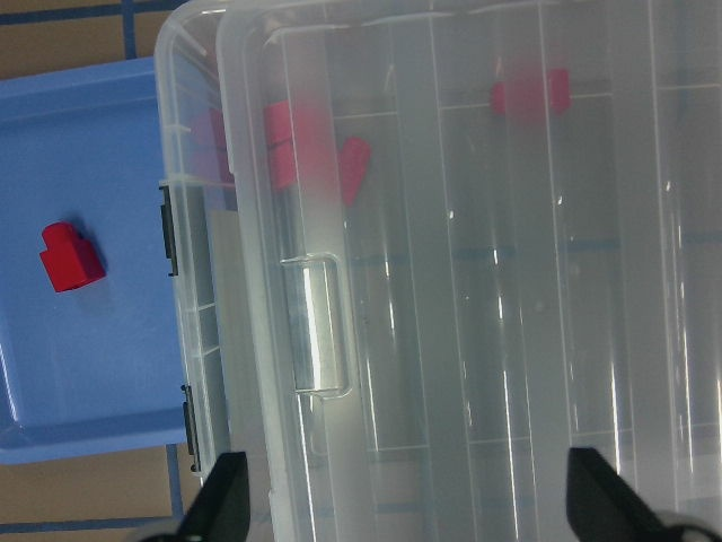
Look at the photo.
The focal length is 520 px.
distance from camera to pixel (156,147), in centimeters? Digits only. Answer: 45.8
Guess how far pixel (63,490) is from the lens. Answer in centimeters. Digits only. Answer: 48.9
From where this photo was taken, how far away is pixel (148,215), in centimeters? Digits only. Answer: 46.4
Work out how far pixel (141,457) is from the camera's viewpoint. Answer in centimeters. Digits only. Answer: 48.5
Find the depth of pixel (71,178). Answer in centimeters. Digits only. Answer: 46.3
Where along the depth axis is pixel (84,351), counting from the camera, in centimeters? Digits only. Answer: 47.4
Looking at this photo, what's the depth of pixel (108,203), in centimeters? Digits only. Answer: 46.5
